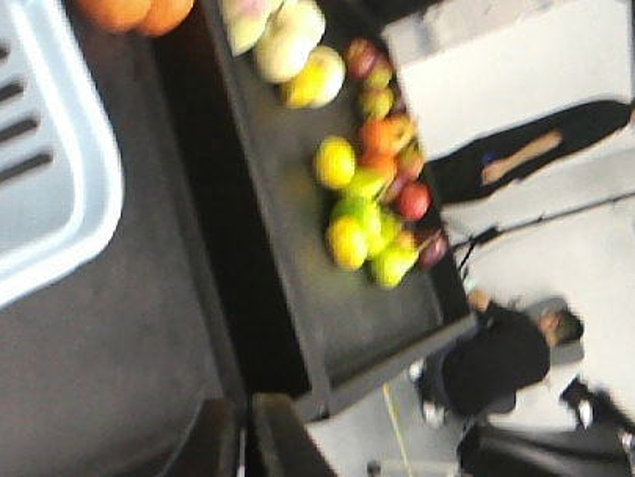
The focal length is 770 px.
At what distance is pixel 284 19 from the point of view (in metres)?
1.09

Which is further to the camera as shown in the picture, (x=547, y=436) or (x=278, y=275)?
(x=278, y=275)

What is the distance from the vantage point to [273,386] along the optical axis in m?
0.77

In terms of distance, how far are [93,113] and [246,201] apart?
1.400 ft

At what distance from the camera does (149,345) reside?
24.85 inches

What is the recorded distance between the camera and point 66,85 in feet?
1.15

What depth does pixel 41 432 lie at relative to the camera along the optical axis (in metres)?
0.48

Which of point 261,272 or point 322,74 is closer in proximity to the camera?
point 261,272

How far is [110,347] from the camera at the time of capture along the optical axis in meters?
0.58

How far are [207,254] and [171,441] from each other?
0.741 ft

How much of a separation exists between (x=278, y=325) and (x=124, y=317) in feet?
0.66

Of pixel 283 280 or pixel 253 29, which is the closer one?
pixel 283 280

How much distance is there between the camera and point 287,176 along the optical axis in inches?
41.05

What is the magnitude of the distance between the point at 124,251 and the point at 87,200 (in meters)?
0.29

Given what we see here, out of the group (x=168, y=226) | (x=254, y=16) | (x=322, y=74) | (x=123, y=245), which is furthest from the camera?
(x=322, y=74)

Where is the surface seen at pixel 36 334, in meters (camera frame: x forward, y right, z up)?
(0.505, -0.187, -0.065)

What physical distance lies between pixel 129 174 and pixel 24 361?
243 mm

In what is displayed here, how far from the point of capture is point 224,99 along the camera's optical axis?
778 millimetres

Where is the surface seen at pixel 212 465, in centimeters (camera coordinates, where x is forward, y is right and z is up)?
(9.2, -1.2, -2.7)

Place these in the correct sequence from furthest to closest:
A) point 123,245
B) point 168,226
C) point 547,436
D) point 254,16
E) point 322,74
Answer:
point 322,74 > point 254,16 > point 168,226 > point 123,245 > point 547,436

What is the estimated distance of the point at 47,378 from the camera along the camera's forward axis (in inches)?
19.69

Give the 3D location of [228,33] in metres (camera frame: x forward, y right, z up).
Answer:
(0.809, -0.093, 0.214)

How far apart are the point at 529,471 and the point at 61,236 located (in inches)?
10.15
